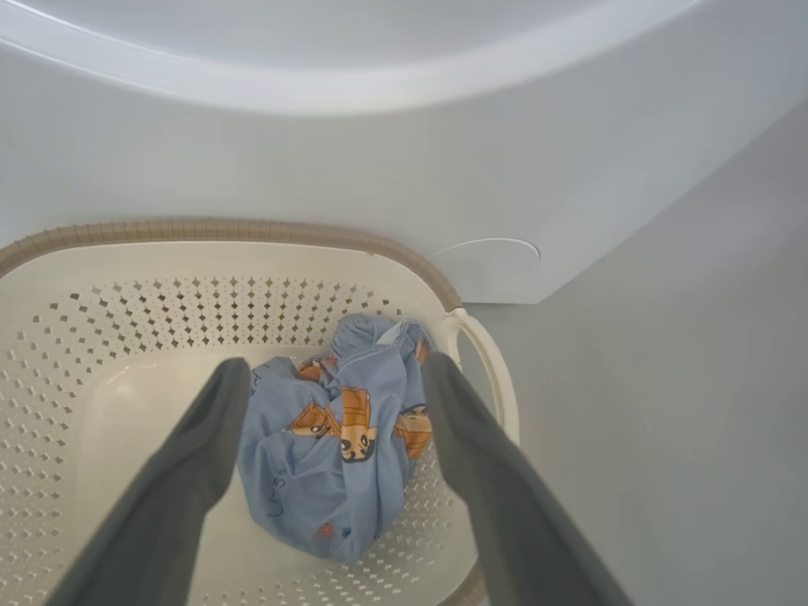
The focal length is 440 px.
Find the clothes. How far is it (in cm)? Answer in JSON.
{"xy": [330, 461], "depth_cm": 27.6}
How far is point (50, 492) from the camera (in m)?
0.275
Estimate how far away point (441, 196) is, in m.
0.264
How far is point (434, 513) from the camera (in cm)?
26.6
